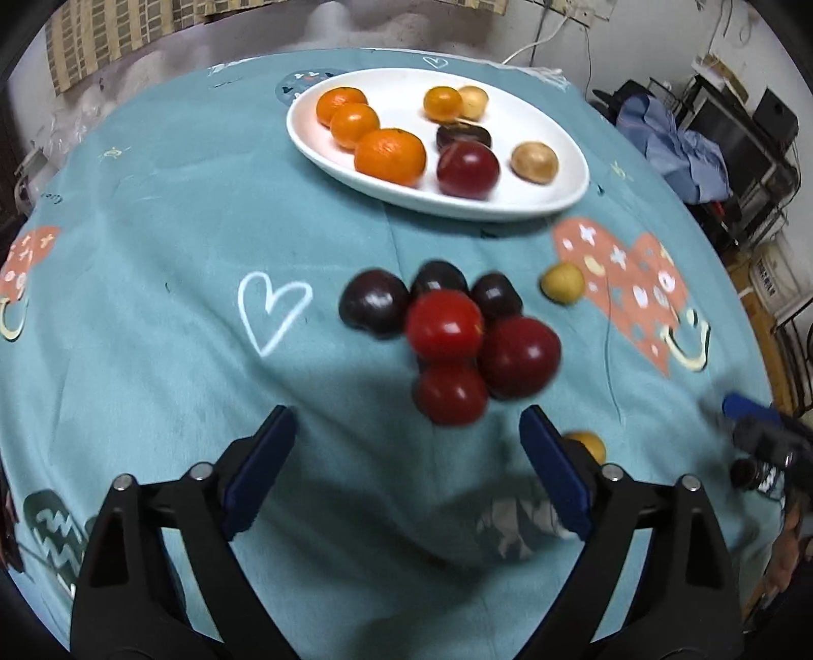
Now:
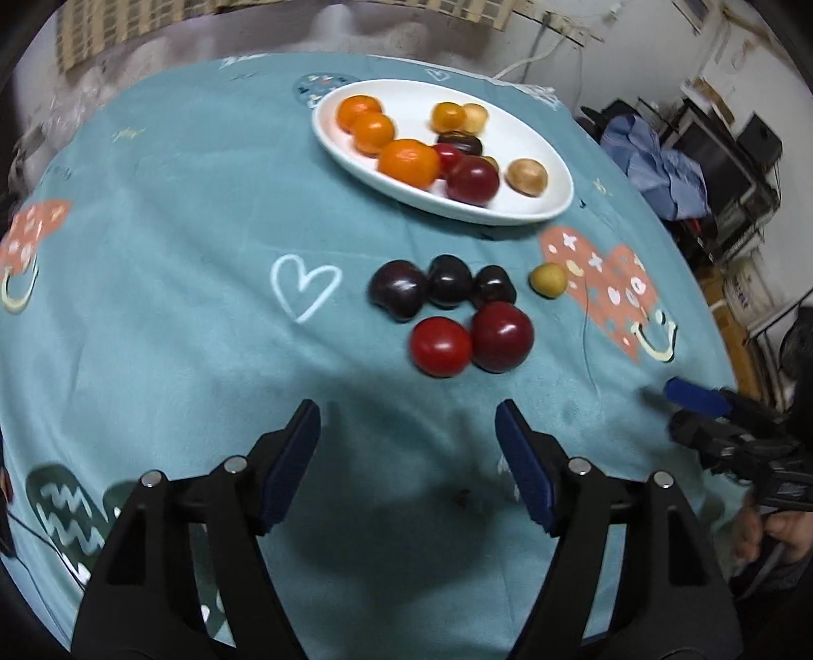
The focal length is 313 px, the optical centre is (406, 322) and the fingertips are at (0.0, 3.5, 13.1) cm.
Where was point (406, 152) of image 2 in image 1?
[384, 143]
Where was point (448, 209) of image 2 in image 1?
[439, 207]
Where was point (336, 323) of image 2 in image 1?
[304, 348]
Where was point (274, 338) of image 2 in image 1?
[236, 369]
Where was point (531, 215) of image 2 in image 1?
[540, 206]
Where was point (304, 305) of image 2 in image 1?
[270, 329]
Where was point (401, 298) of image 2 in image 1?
[377, 315]
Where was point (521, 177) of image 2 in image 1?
[527, 164]
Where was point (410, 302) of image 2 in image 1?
[389, 319]
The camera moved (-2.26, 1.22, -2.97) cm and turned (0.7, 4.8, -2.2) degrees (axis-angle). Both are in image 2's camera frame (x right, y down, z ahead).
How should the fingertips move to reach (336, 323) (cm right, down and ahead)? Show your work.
In image 1: (304, 348)
Lens distortion: small
Without the rotation = (304, 348) rotated by (-0.7, -4.8, 2.2) degrees = (273, 348)
Parallax in x = 273 − 336 = -63 px
Pixels from centre = 273 − 406 = -133 px
Depth = (focal length × move right − pixels from centre × move ahead) ÷ parallax = (313 × (-2.26) − (-133) × (-2.97)) ÷ (-63) = (-707.38 − 395.01) ÷ (-63) = -1102.39 ÷ (-63) = 17.5 cm
Right of the camera = (x − centre x) × depth ÷ focal length = (336 − 406) × 17.5 ÷ 313 = -3.9 cm
Down from the camera = (y − centre y) × depth ÷ focal length = (323 − 322) × 17.5 ÷ 313 = 0.1 cm
Offset = (right, down, depth) − fingertips = (-3.9, 0.1, 17.5) − (0.0, 3.5, 13.1) = (-3.9, -3.4, 4.4) cm
Between the fingers? no
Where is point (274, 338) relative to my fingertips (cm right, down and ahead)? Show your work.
In image 1: (236, 369)
Lens distortion: too large to triangulate
Depth by eye ≈ 15.2 cm
Right of the camera ≈ -6.9 cm
Down from the camera ≈ 0.8 cm
Offset = (right, down, depth) − fingertips = (-6.9, 0.8, 15.2) − (0.0, 3.5, 13.1) = (-6.9, -2.7, 2.1) cm
Between the fingers? no
